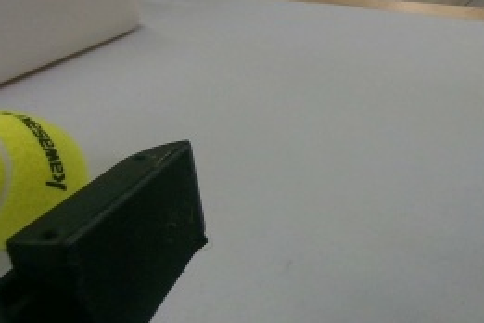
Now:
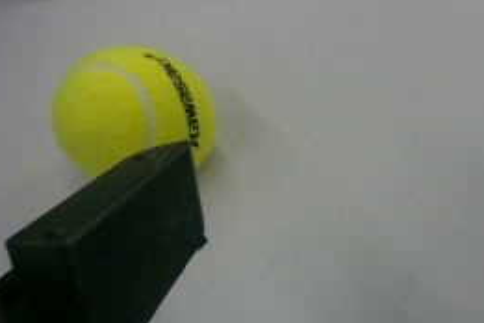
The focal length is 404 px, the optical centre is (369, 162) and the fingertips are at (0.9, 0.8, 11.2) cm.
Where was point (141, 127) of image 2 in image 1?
out of view
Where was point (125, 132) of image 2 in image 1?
out of view
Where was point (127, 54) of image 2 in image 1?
out of view
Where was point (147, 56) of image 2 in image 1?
[4, 114]
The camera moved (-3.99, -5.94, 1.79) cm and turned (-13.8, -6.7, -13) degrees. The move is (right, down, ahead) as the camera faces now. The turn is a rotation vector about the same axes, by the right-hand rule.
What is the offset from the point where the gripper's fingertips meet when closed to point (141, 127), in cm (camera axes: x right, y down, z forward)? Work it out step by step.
Match in image 1: out of view, so can't triangulate
Depth by eye: about 16.7 cm
Right of the camera = (x - centre x) * depth / focal length = (141 - 369) * 16.7 / 404 = -9.4 cm
Down from the camera = (y - centre y) * depth / focal length = (127 - 162) * 16.7 / 404 = -1.4 cm
From the fingertips = (right, down, depth) - fingertips = (-9.4, -1.4, 16.7) - (0.9, 0.8, 11.2) = (-10.3, -2.2, 5.5) cm
Between the fingers? no
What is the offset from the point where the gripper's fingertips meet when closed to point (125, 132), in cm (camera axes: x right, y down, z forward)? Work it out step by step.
Match in image 1: out of view, so can't triangulate
Depth by eye: about 16.5 cm
Right of the camera = (x - centre x) * depth / focal length = (125 - 369) * 16.5 / 404 = -10.0 cm
Down from the camera = (y - centre y) * depth / focal length = (132 - 162) * 16.5 / 404 = -1.2 cm
From the fingertips = (right, down, depth) - fingertips = (-10.0, -1.2, 16.5) - (0.9, 0.8, 11.2) = (-10.9, -2.0, 5.3) cm
Between the fingers? no
